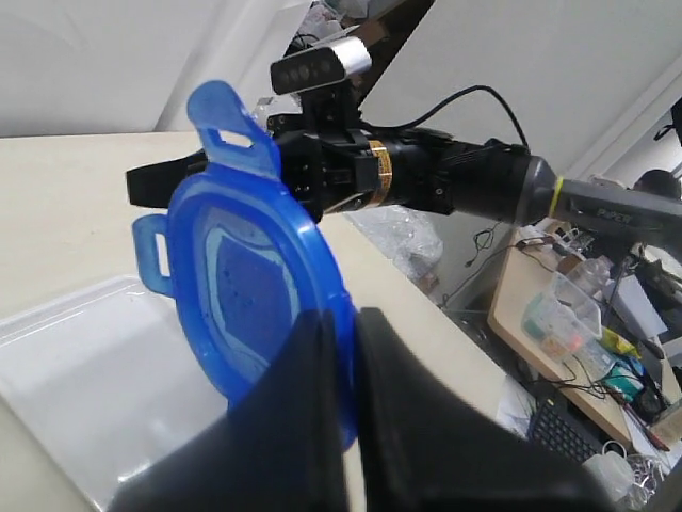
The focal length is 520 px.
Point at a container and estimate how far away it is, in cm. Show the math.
Location: (562, 317)
Opposite edges: (535, 298), (587, 342)
Span in pixels = sqrt((587 - 535)^2 + (342 - 298)^2) = 68 px
True span ≈ 15.8 cm
Depth = focal length * true span / span in pixels = 520 * 15.8 / 68 = 120.8 cm
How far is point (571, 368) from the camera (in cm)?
119.8
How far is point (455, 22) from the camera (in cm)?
222.1
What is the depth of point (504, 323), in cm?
119.7
